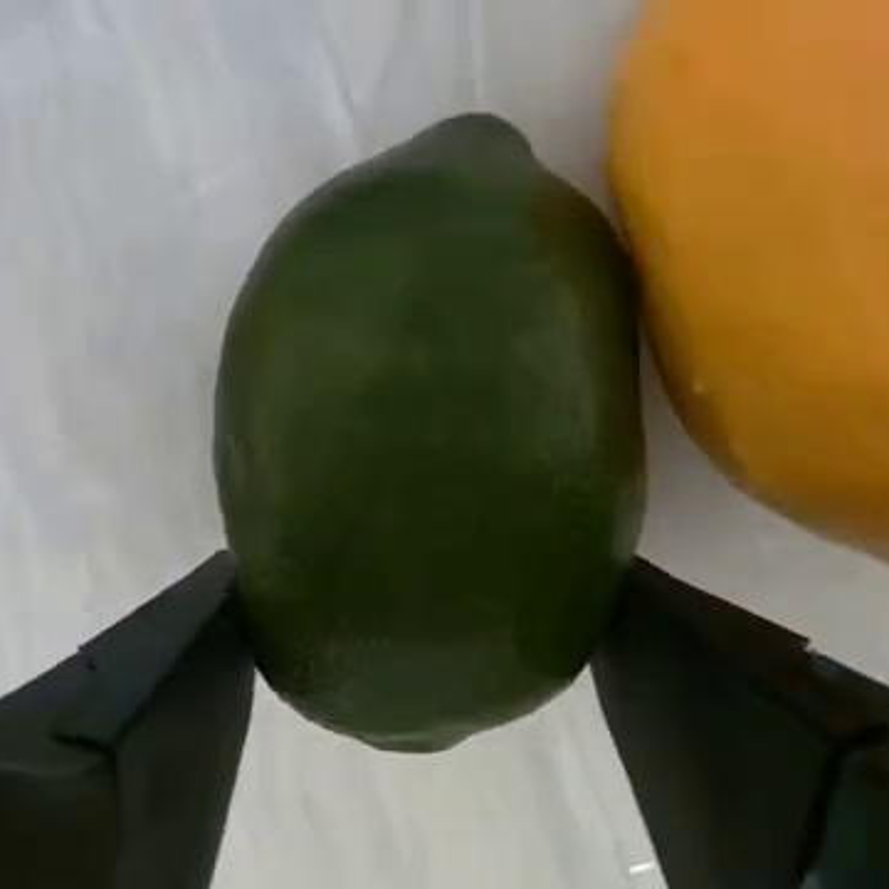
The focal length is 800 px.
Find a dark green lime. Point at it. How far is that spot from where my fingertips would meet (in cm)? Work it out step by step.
Where the fingertips would meet: at (433, 591), depth ≈ 11.0 cm
Dark green lime: at (425, 423), depth ≈ 8.1 cm
Forward = object depth − fingertip depth = 8.1 − 11.0 = -2.9 cm
Right of the fingertips ≈ -0.3 cm
Down from the fingertips ≈ -2.2 cm
Total distance = √(forward² + right² + down²) = √((-2.9)² + (-0.3)² + (-2.2)²) = 3.7 cm
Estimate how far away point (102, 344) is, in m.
0.133
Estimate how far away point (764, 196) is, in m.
0.072
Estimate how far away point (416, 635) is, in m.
0.086
